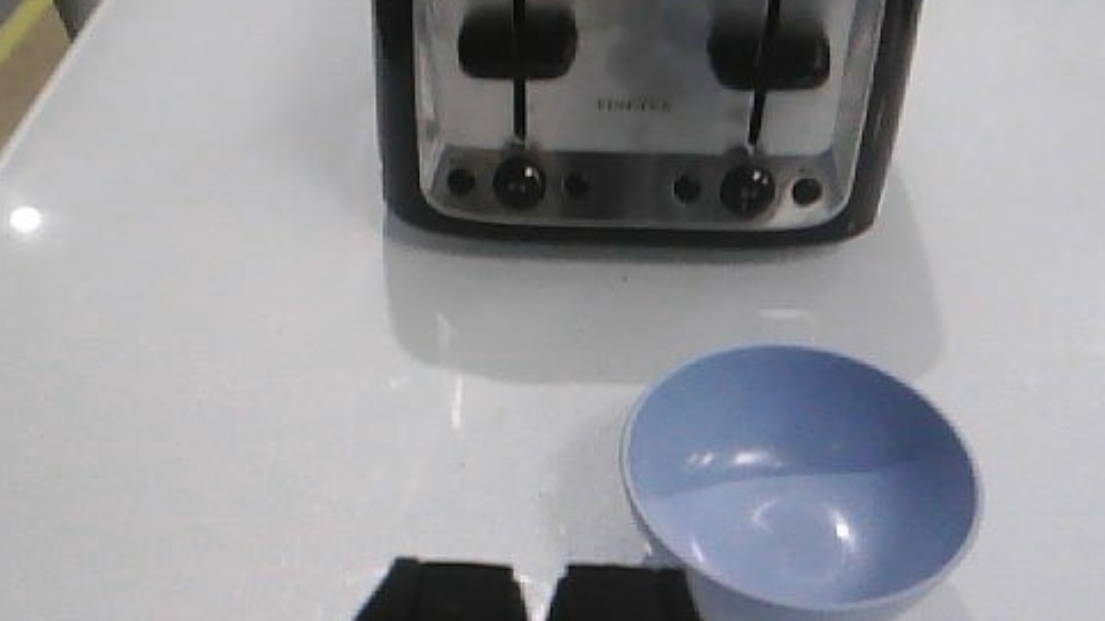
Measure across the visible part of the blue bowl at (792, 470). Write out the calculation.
True span ≈ 13.3 cm
Opposite edges: (631, 415), (968, 541)
Span in the image = √((968 − 631)² + (541 − 415)²) = 360 px
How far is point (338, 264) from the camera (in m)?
0.60
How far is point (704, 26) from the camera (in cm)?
50.9
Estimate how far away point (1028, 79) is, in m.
0.72
